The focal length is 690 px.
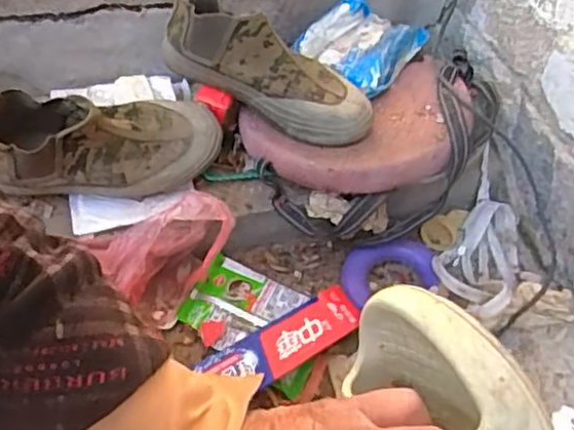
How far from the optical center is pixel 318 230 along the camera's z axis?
725 millimetres

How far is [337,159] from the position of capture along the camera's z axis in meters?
0.67

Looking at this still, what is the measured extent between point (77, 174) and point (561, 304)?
48.5 cm

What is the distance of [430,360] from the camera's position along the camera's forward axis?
33.7 cm

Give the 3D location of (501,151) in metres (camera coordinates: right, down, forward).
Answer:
(0.242, -0.075, 0.786)

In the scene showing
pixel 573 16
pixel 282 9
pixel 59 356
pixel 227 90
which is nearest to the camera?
pixel 59 356

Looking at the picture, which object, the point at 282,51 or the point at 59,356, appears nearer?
the point at 59,356

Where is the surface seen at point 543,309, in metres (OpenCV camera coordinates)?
(0.248, 0.088, 0.694)

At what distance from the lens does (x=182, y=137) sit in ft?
2.25

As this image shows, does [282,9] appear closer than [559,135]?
No

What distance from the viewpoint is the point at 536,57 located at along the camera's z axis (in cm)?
70.8

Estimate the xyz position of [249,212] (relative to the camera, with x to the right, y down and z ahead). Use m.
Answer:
(-0.041, -0.004, 0.727)

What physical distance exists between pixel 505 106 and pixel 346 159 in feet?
0.73

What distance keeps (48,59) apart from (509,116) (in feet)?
1.72

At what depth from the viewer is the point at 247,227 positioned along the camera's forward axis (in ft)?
2.43

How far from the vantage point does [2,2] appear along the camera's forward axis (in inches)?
26.56

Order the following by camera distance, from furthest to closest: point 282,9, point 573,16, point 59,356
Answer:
point 282,9, point 573,16, point 59,356

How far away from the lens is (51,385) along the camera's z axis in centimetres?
28.6

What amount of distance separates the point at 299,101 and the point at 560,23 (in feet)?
0.86

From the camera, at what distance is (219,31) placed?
65.1 cm

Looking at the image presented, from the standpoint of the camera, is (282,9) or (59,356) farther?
(282,9)

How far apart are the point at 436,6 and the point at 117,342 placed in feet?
2.35

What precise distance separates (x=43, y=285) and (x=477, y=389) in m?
0.18
